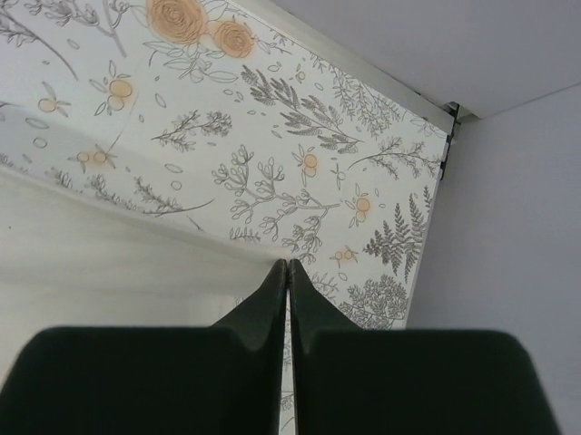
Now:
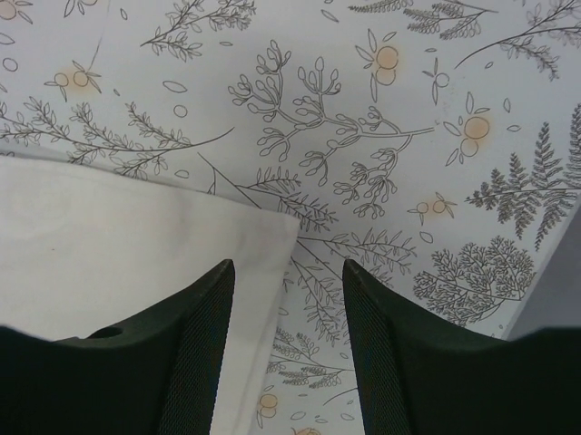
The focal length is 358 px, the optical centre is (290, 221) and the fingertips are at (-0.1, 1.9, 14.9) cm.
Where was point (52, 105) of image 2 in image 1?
[70, 175]
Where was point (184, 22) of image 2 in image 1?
[184, 128]
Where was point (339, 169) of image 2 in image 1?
[285, 229]
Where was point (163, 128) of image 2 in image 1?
[162, 196]
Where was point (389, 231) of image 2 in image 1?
[320, 273]
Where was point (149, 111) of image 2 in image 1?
[152, 184]
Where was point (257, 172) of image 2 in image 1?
[230, 231]
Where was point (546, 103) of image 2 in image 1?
[396, 192]
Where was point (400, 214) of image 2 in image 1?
[325, 260]
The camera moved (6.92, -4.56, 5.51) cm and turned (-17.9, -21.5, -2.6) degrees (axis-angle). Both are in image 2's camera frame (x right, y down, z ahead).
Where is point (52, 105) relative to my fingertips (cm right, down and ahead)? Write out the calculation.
In image 1: (70, 175)
Lens distortion: small
Without the rotation = (70, 175) rotated by (17.9, 21.5, 2.6) degrees = (220, 60)
Shift in x = 220 - 52 = 168 px
Pixels from centre = 220 - 290 = -70 px
Depth = (focal length × move right - pixels from centre × move ahead) / shift = (358 × 6.92 - (-70) × 5.51) / 168 = (2477.36 - (-385.7)) / 168 = 2863.06 / 168 = 17.0 cm
Right of the camera ≈ -11.5 cm
Down from the camera ≈ -5.6 cm
Offset = (right, down, depth) - fingertips = (-11.5, -5.6, 17.0) - (-0.1, 1.9, 14.9) = (-11.4, -7.5, 2.1) cm
Would the fingertips close on that exact spot? no
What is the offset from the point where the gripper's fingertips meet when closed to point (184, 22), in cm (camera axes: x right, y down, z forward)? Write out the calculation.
In image 1: (184, 128)
Lens distortion: small
Without the rotation = (184, 128) rotated by (17.9, 21.5, 2.6) degrees = (325, -3)
Shift in x = 325 - 184 = 141 px
Pixels from centre = 325 - 290 = 35 px
Depth = (focal length × move right - pixels from centre × move ahead) / shift = (358 × 6.92 - 35 × 5.51) / 141 = (2477.36 - 192.85) / 141 = 2284.51 / 141 = 16.2 cm
Right of the camera ≈ -4.9 cm
Down from the camera ≈ -9.2 cm
Offset = (right, down, depth) - fingertips = (-4.9, -9.2, 16.2) - (-0.1, 1.9, 14.9) = (-4.8, -11.1, 1.3) cm
Would the fingertips close on that exact spot? no
